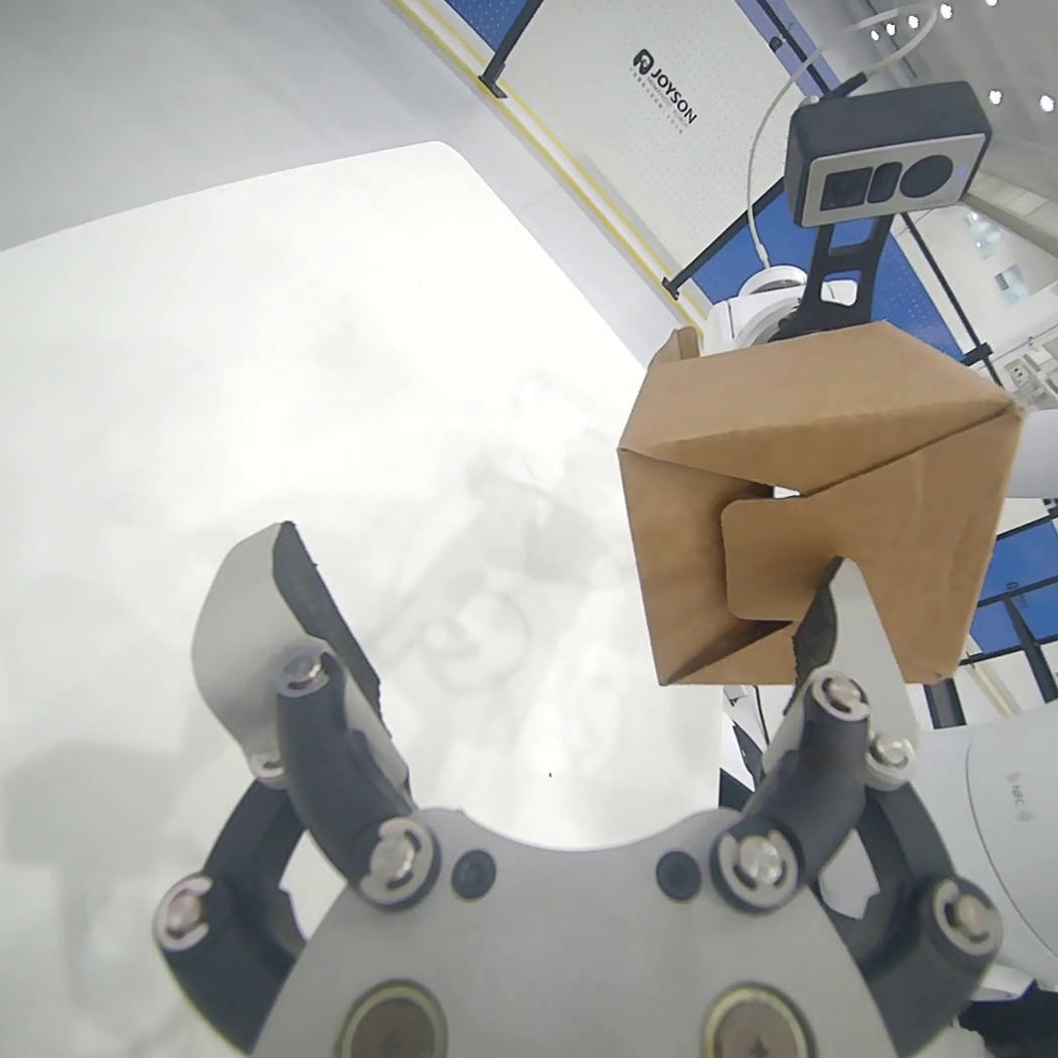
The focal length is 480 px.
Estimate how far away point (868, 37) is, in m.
3.648
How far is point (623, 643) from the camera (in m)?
0.416
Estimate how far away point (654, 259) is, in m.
2.740
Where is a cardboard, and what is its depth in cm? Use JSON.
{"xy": [894, 442], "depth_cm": 10.3}
